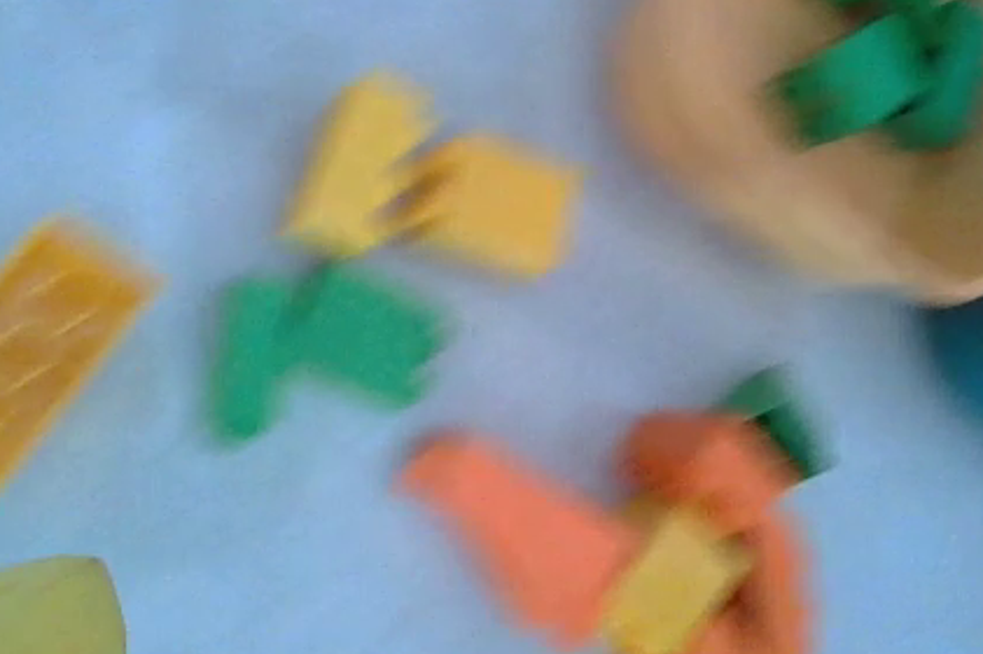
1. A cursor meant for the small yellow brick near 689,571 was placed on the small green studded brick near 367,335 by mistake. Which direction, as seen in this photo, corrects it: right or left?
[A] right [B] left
[A] right
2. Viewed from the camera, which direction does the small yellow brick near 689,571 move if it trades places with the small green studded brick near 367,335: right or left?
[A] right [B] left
[B] left
